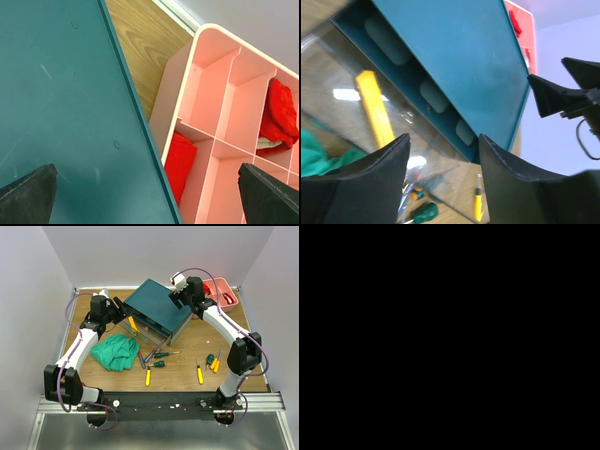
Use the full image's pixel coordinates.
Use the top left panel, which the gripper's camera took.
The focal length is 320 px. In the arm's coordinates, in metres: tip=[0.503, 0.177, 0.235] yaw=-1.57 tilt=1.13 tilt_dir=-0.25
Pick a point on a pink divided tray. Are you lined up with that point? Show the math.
Pink divided tray: pixel (231, 201)
Spot straight below the gripper: (108, 177)
Gap right in the picture ≈ 0.193 m
Gap up in the picture ≈ -0.020 m
Picture right, in the arm's axes = (cos(yaw), sin(yaw)) = (cos(-1.57), sin(-1.57)) = (0.001, -1.000)
Picture up, in the arm's axes = (-sin(yaw), cos(yaw)) = (1.000, 0.001)
Move = gap right · picture right + gap up · picture up = 0.193 · (0.001, -1.000) + (-0.020) · (1.000, 0.001) = (-0.020, -0.193) m
Goal = tip + move = (0.503, 0.177) + (-0.020, -0.193) = (0.483, -0.016) m
Length of the move = √((-0.020)² + (-0.193)²) = 0.194 m
Lined up (within 0.02 m)? 0.194 ≥ 0.02, so no
